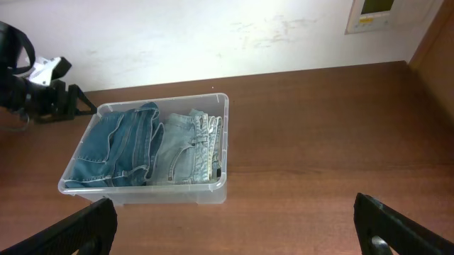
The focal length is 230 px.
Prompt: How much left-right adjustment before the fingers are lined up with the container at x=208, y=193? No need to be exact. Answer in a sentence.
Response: Compared with the fingertips, the container sits off to the side by 4 cm left.

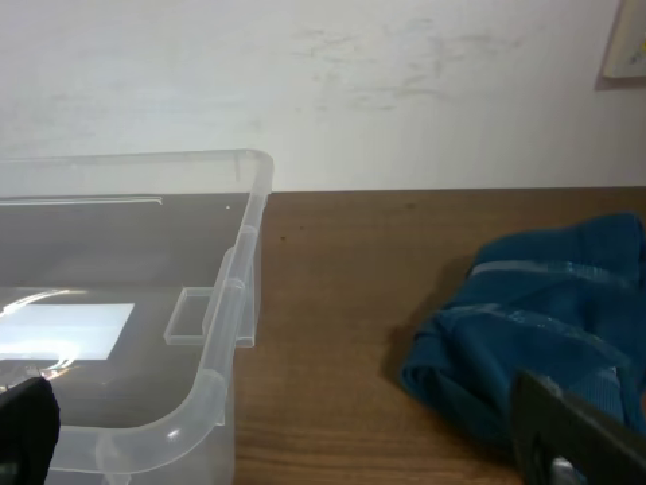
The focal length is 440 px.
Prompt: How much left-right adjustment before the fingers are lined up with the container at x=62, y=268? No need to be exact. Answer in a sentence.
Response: Compared with the fingertips, the container sits off to the side by 19 cm left.

